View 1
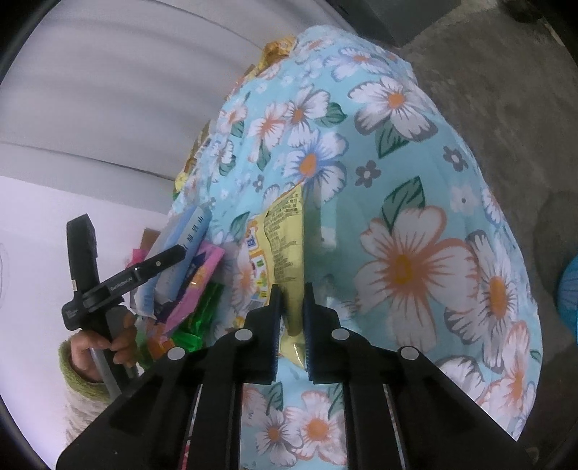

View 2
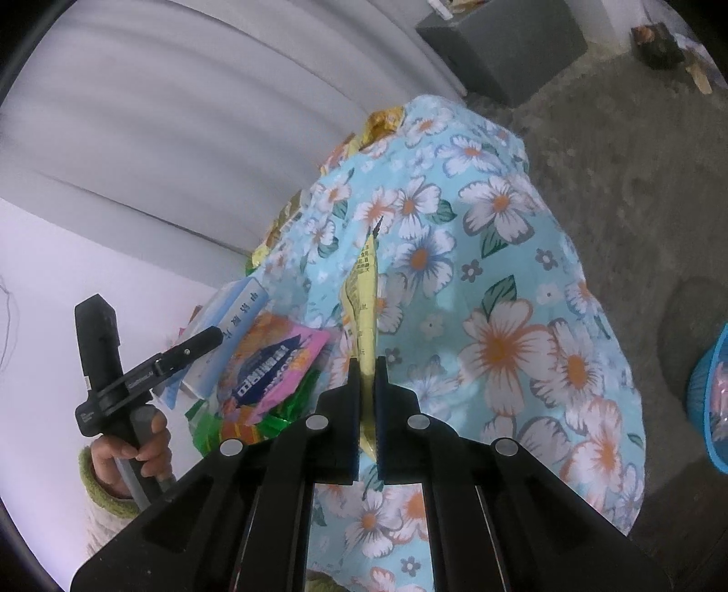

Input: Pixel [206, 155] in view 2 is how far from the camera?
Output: Roughly 33.0 inches.
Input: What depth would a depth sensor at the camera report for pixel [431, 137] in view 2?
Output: Somewhere near 10.0 inches.
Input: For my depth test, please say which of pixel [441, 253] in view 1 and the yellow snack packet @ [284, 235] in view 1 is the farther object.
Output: The yellow snack packet @ [284, 235] in view 1 is the farther one.
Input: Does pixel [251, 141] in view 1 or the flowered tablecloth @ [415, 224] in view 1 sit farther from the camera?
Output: Pixel [251, 141] in view 1 is further.
